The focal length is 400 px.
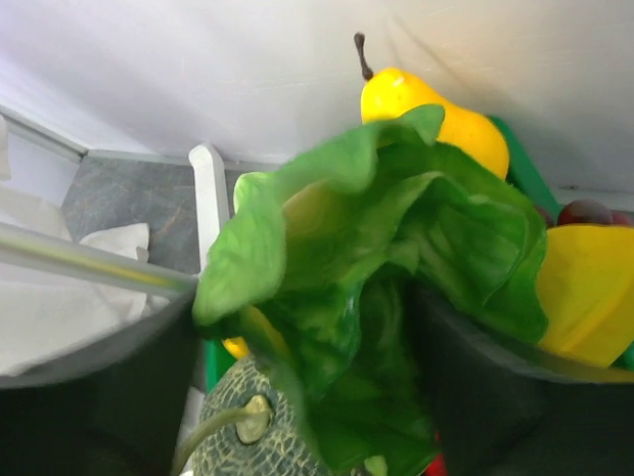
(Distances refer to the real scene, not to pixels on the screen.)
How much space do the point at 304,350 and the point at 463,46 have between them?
15.6cm

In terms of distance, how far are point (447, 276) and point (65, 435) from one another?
0.10 metres

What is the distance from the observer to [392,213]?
0.11m

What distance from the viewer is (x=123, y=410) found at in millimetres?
77

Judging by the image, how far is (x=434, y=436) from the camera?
0.372ft

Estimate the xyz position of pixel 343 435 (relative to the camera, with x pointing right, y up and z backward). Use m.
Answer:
(0.007, -0.055, -0.112)

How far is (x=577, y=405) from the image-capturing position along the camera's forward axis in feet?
0.17

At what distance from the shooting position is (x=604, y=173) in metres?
0.23

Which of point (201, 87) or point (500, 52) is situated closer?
point (500, 52)

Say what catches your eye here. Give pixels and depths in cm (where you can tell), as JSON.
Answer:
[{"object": "lettuce", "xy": [375, 225], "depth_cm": 11.0}, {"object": "melon", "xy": [242, 445], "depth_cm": 18.6}, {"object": "yellow pear", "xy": [426, 97]}]

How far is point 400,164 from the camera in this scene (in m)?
0.11

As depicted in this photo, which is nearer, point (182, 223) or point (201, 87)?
point (201, 87)

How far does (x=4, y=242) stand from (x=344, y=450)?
0.23 m

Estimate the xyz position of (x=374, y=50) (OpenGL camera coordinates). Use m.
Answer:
(0.030, 0.097, -0.207)

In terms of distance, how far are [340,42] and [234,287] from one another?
16.4 centimetres

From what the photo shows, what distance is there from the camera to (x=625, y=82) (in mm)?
169

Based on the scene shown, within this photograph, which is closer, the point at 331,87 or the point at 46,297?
the point at 331,87

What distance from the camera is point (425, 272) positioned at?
11.9 cm
